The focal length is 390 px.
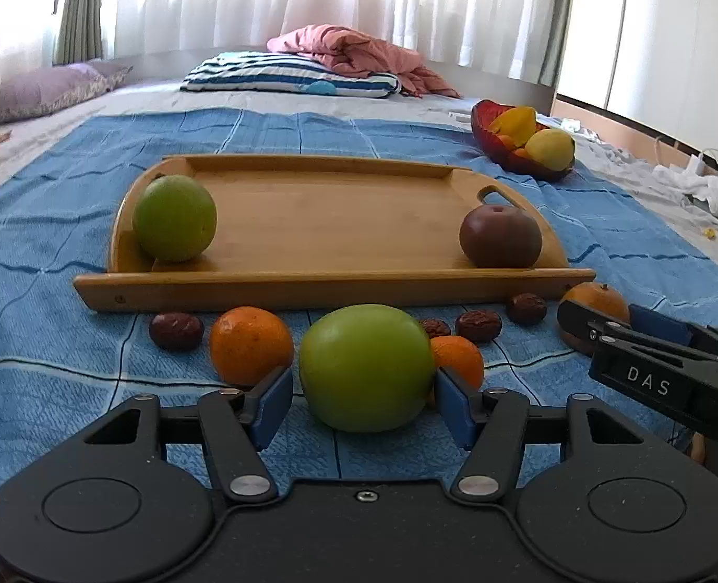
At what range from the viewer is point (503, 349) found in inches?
8.94

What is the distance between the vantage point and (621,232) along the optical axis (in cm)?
44.3

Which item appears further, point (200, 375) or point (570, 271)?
point (570, 271)

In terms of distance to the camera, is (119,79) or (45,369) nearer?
(45,369)

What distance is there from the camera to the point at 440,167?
1.512 feet

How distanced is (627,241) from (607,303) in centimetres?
28.5

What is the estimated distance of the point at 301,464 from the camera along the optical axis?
0.152 metres

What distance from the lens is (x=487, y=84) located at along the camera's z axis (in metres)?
1.662

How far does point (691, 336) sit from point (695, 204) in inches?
35.82

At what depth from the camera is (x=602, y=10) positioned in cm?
108.4

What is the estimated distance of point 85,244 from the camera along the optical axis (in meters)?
0.259

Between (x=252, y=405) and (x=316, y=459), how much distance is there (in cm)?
6.7

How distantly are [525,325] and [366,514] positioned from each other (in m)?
0.225

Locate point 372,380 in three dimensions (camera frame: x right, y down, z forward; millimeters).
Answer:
(5, 31, 135)

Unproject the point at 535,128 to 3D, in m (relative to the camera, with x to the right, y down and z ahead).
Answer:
(0.317, -0.293, 0.608)

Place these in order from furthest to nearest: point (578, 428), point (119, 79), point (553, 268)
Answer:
point (119, 79) > point (553, 268) > point (578, 428)

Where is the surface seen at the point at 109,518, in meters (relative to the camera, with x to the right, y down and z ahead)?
(-0.040, 0.037, 0.045)

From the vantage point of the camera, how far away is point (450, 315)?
0.826ft

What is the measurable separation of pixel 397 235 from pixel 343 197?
83 millimetres

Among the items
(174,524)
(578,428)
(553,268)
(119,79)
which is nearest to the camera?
(174,524)

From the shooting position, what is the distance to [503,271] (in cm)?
25.7

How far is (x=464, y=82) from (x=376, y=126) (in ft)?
4.216

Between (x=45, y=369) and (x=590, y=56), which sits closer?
(x=45, y=369)
